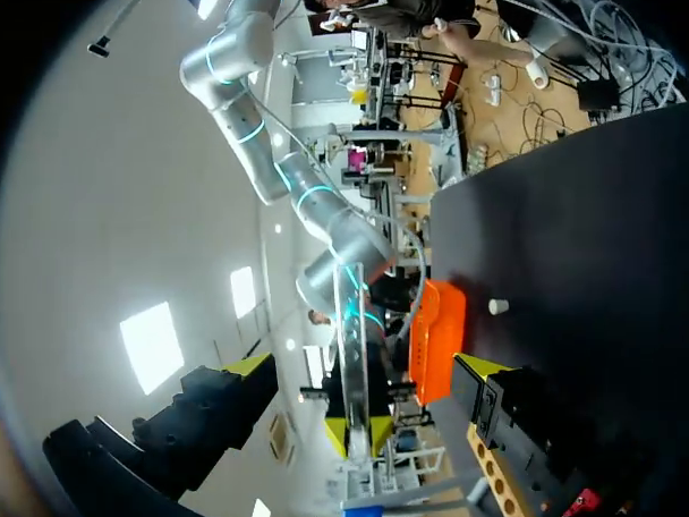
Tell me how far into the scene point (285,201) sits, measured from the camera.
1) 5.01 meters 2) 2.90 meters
1
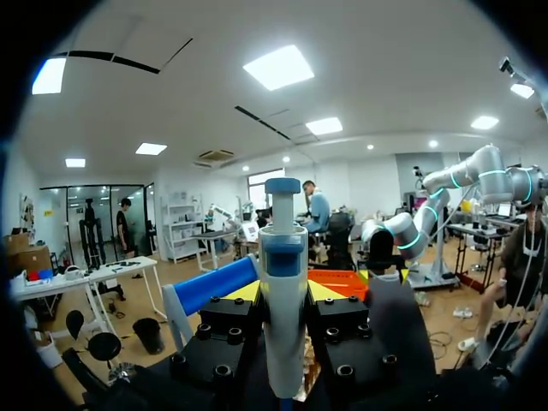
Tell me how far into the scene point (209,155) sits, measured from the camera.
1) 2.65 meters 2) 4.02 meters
2
